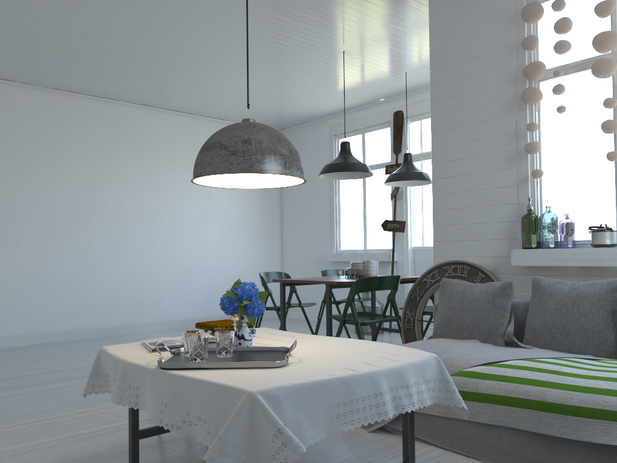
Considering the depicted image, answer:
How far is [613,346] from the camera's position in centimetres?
337

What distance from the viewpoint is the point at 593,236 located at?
391cm

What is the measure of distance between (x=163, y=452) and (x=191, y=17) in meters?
4.28

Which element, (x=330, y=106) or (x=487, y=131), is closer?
(x=487, y=131)

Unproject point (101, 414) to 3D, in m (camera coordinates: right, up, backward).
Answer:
(-1.59, -1.40, -4.11)

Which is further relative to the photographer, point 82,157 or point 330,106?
point 330,106

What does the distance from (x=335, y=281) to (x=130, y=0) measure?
3.42 meters

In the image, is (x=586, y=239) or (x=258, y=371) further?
(x=586, y=239)

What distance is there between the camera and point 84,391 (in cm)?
290

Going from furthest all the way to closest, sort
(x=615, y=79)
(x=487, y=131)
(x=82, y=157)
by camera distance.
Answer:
(x=82, y=157) > (x=487, y=131) > (x=615, y=79)

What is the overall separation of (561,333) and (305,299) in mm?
6695

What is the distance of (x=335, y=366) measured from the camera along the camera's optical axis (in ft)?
7.73

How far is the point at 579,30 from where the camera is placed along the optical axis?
421 cm

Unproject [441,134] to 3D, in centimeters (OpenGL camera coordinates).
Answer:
(124, 91, -507)

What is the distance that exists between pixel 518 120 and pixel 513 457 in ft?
8.95

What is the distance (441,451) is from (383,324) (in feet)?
17.5

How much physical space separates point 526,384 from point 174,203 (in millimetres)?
7157

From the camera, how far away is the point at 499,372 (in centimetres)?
315

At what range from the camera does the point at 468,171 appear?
484 centimetres

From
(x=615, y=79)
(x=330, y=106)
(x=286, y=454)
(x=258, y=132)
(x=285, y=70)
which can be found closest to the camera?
(x=286, y=454)

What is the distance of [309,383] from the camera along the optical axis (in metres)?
2.08

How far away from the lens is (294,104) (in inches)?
350

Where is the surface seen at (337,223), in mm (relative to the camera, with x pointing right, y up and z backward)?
(501, 132, -9463)
